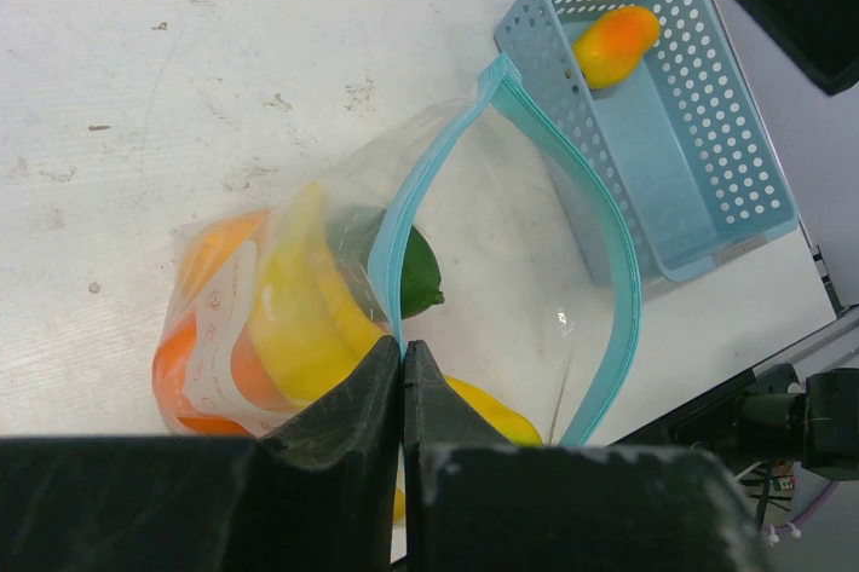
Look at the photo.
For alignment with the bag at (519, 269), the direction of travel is right.
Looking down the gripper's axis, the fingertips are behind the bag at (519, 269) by twenty-two centimetres.
